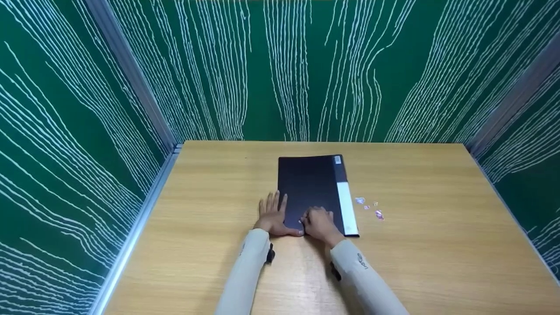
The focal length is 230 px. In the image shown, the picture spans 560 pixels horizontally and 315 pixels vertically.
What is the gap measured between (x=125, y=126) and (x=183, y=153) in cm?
24.1

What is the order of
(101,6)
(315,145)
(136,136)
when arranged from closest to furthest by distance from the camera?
(101,6)
(136,136)
(315,145)

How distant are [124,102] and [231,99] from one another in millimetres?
339

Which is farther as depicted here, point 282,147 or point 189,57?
point 282,147

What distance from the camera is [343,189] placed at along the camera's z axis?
0.76 meters

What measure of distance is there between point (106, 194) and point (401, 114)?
0.98 metres

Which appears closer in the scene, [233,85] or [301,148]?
[233,85]

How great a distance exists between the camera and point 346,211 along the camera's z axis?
0.70 meters

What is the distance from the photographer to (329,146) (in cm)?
90.3

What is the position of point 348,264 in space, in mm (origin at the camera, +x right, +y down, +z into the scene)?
(173, 230, 505)

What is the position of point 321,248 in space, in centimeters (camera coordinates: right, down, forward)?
(14.7, 24.8, 64.3)

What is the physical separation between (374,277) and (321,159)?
1.540ft

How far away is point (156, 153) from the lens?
37.74 inches

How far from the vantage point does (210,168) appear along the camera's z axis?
0.87 metres

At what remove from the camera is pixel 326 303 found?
552mm

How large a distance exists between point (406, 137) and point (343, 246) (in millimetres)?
577

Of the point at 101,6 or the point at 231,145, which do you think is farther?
the point at 231,145

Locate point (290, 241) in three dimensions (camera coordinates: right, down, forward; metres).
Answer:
(0.061, 0.235, 0.662)

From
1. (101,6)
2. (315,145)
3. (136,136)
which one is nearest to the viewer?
(101,6)

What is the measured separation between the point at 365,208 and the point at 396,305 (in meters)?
0.31

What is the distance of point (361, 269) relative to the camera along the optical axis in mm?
486

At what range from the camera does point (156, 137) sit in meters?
0.92

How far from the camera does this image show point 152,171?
0.90 m
